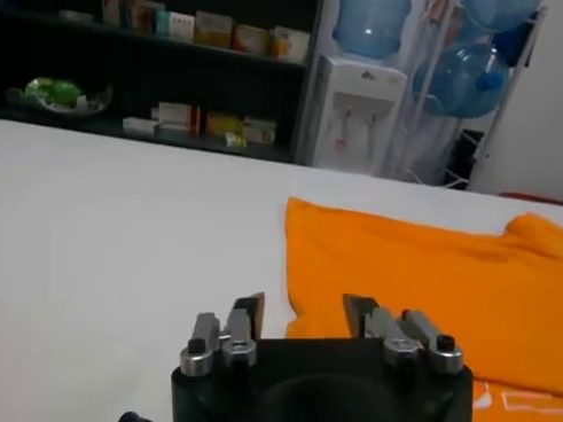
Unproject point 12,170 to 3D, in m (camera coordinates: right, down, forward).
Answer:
(-0.329, -0.049, 0.465)

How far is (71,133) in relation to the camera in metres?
0.591

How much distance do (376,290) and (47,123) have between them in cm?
159.1

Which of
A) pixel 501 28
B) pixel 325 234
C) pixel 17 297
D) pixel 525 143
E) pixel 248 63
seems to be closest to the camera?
pixel 17 297

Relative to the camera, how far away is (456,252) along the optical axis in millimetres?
455

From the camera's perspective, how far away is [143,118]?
175.7 centimetres

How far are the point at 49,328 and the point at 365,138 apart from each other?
4.541 feet

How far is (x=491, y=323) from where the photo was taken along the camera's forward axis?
34.6cm

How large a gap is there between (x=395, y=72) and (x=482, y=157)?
561mm

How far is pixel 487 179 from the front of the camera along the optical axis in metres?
1.997

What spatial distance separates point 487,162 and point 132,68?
180.2 centimetres

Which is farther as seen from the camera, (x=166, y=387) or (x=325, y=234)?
(x=325, y=234)

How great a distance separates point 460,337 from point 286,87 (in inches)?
60.79

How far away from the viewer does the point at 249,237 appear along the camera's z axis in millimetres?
418

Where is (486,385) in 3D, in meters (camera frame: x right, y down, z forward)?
(0.157, 0.134, 0.280)

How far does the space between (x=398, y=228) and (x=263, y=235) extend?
6.92 inches

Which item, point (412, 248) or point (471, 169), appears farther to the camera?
point (471, 169)

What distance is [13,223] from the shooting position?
37.5cm

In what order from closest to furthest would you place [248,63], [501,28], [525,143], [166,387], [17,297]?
[166,387] < [17,297] < [501,28] < [248,63] < [525,143]

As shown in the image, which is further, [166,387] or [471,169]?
[471,169]

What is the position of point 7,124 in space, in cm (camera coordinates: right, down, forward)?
(-41.8, -13.2, 58.1)

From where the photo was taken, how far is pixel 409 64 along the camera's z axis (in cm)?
165.0

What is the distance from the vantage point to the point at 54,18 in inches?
54.95
